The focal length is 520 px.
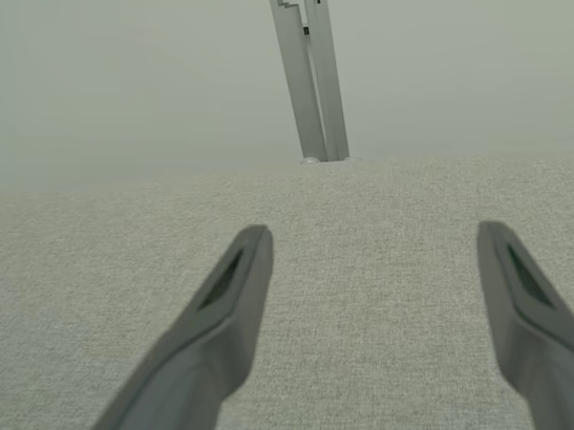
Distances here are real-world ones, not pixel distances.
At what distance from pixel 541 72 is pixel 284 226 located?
495 millimetres

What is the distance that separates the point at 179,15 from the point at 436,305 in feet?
2.06

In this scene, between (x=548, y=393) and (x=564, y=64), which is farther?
(x=564, y=64)

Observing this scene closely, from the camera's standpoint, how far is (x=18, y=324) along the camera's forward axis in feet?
1.12

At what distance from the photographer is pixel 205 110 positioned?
82.2 centimetres

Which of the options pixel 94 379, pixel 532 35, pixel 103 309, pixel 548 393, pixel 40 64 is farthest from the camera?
pixel 40 64

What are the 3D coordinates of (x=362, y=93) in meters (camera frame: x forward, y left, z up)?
(0.742, -0.111, 0.176)

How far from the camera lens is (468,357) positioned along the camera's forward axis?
0.796 ft

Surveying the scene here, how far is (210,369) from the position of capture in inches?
3.27

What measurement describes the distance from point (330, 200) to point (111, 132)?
583mm

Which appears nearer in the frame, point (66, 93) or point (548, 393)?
point (548, 393)

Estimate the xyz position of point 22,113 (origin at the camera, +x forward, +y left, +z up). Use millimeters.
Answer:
(896, 427, 166)

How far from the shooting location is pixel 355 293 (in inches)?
11.71

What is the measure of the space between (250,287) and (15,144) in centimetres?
95.6

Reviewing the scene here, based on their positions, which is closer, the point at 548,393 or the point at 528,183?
the point at 548,393

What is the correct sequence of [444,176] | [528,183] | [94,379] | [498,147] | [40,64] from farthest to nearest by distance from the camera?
[40,64] > [498,147] > [444,176] > [528,183] > [94,379]

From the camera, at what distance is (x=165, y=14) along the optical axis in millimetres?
757

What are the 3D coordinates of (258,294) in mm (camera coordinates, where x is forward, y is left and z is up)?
(100, 5, -15)

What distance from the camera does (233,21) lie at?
740 mm

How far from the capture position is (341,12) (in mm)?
691

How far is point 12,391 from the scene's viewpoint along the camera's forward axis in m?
0.29

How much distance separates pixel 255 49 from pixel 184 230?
43.1 centimetres

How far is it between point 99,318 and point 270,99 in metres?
0.52
